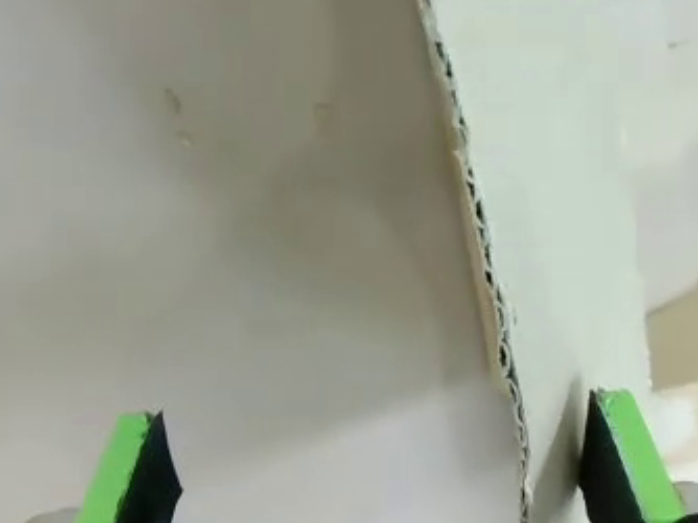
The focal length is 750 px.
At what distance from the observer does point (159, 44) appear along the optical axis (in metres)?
0.25

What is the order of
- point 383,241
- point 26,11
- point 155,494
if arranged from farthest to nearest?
point 383,241
point 26,11
point 155,494

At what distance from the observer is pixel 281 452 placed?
0.31m

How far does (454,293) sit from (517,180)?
192mm

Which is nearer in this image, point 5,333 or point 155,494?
point 155,494

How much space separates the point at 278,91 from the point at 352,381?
124 millimetres

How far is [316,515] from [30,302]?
0.510 feet

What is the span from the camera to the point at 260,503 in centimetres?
31.2

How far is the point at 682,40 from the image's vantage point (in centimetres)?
33.7

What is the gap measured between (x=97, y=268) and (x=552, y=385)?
17.9 centimetres

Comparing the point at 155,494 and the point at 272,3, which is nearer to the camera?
the point at 155,494

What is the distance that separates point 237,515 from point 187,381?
2.66 inches

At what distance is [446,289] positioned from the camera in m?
0.32

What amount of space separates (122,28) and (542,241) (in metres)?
0.18

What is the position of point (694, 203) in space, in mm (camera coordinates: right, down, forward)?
(178, -28, 361)

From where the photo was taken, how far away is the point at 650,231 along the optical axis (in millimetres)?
353

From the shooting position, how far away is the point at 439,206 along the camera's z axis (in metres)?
0.31

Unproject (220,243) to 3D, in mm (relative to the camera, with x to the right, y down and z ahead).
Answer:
(-48, -6, 279)

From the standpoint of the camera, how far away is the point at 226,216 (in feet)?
0.91

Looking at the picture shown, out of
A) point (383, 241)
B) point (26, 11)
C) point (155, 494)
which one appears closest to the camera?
point (155, 494)

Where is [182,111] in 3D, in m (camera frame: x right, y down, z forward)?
(-0.059, -0.053, 0.262)

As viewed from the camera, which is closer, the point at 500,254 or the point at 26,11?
the point at 500,254

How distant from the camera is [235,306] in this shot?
11.30 inches
